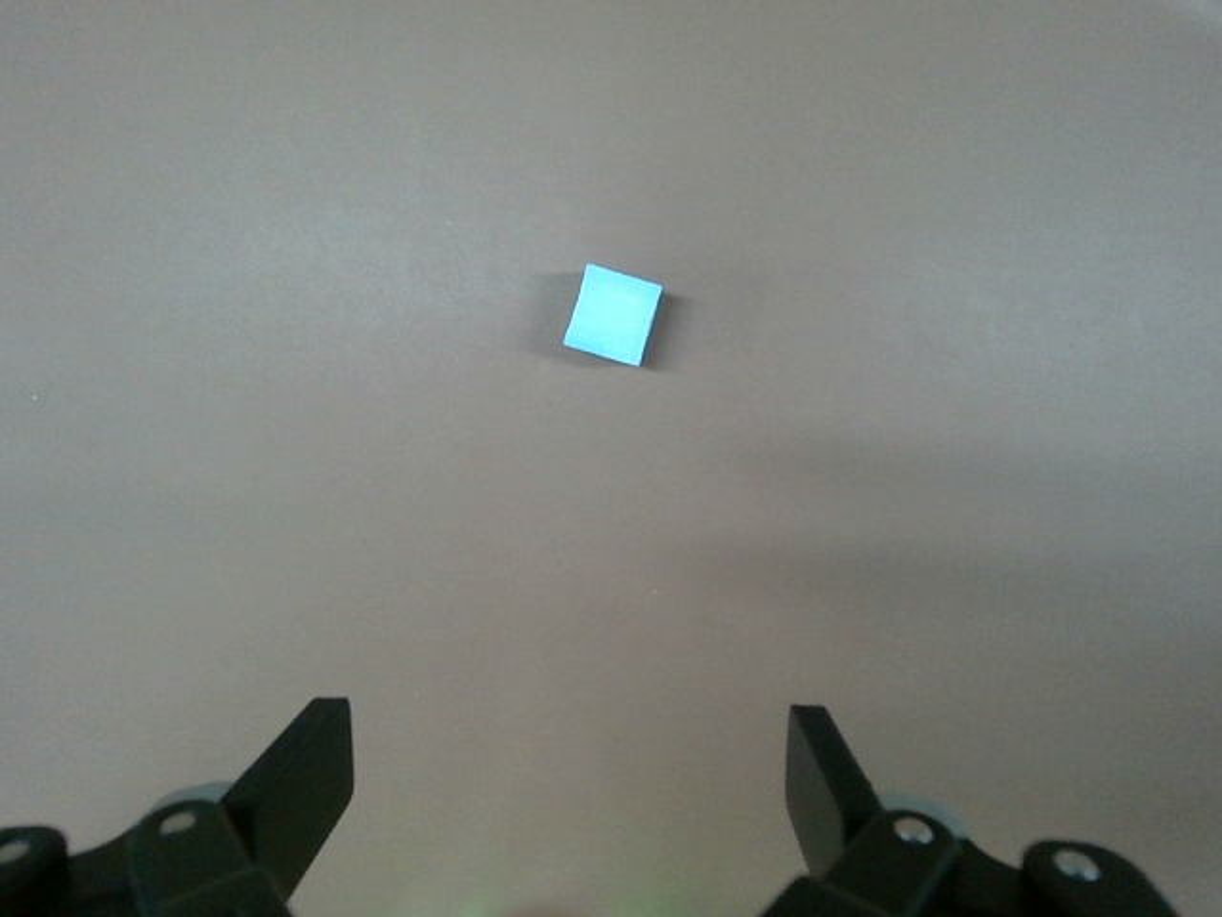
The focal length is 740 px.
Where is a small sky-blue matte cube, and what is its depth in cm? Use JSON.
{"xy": [617, 304], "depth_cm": 53.6}
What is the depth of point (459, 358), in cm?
60.7
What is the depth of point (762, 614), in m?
0.64
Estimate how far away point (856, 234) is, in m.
0.59
